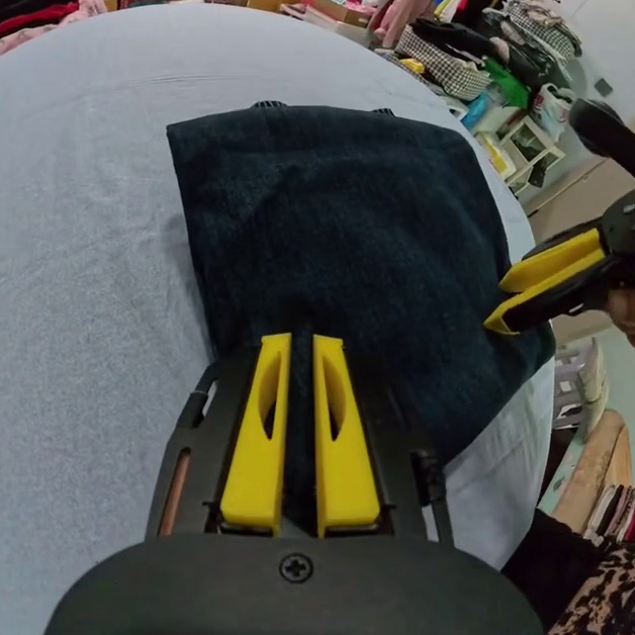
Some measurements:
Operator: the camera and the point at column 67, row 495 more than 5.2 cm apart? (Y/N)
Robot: Y
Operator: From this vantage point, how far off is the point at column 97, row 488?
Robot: 12 cm
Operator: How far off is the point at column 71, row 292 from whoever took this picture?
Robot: 15 cm
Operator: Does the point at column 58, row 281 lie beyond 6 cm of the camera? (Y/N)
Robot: Y
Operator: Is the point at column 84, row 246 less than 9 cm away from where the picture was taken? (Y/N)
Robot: N
